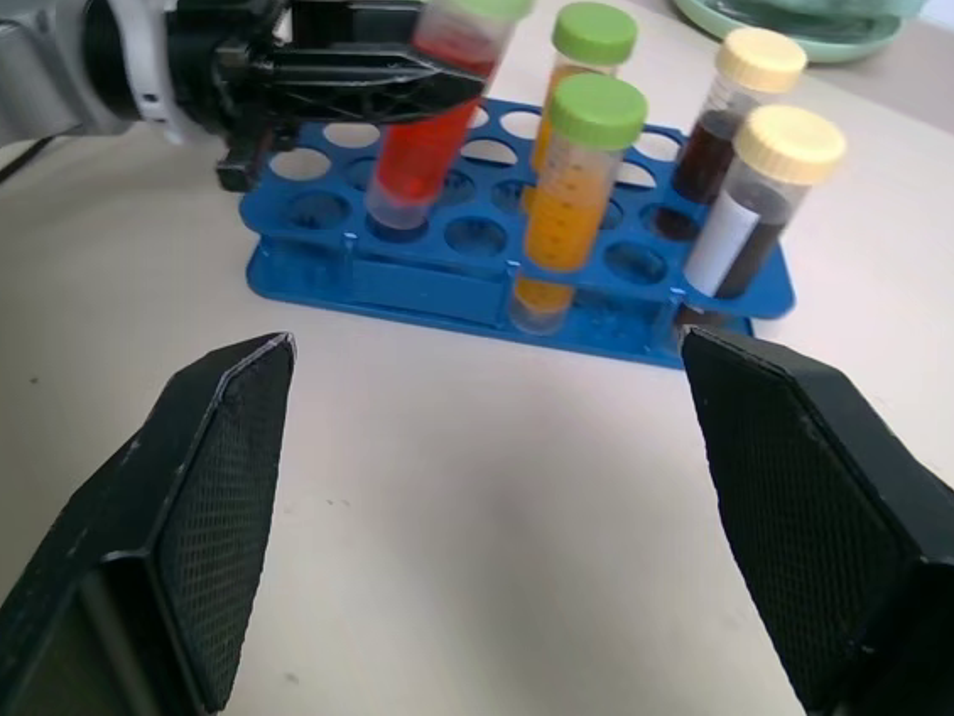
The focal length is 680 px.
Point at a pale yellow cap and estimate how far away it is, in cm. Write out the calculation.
Location: (789, 142)
Edge pixels: (745, 122), (834, 167)
Apparent span = sqrt((834 - 745)^2 + (167 - 122)^2) = 100 px
Actual span ≈ 3.2 cm
Depth = focal length * actual span / apparent span = 680 * 3.2 / 100 = 21.8 cm
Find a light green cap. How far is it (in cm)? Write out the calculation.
Location: (593, 32)
Edge pixels: (556, 24), (633, 43)
Apparent span = sqrt((633 - 556)^2 + (43 - 24)^2) = 79 px
Actual span ≈ 3.2 cm
Depth = focal length * actual span / apparent span = 680 * 3.2 / 79 = 27.5 cm
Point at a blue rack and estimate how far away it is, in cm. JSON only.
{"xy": [473, 284], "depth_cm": 28.2}
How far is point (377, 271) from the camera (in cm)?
28.3
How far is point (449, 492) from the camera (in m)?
0.254
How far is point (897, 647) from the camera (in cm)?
6.0
